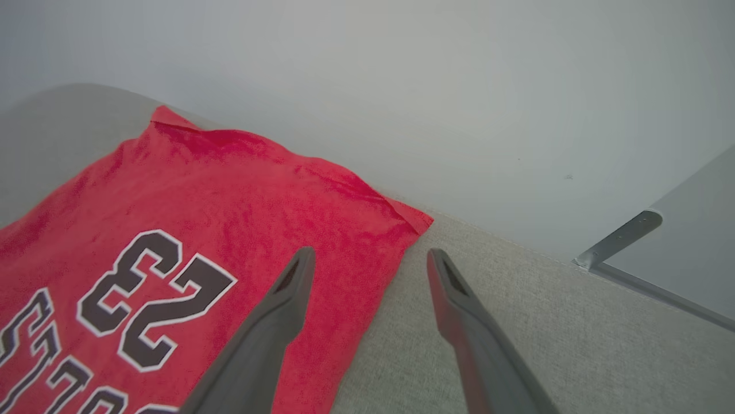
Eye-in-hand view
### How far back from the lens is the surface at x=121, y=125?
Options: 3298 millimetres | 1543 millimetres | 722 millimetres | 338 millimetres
338 millimetres

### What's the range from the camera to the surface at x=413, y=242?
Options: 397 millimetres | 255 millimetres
255 millimetres

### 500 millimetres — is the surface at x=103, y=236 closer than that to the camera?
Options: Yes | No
Yes

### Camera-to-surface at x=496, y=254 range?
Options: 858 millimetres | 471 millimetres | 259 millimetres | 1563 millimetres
259 millimetres

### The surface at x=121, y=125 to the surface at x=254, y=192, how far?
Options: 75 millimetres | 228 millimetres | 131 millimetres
228 millimetres

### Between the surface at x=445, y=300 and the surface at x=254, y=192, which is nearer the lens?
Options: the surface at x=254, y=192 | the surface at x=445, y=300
the surface at x=445, y=300

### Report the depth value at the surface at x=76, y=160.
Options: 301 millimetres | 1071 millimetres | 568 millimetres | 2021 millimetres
301 millimetres

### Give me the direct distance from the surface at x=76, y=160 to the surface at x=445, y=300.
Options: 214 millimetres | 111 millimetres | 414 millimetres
414 millimetres

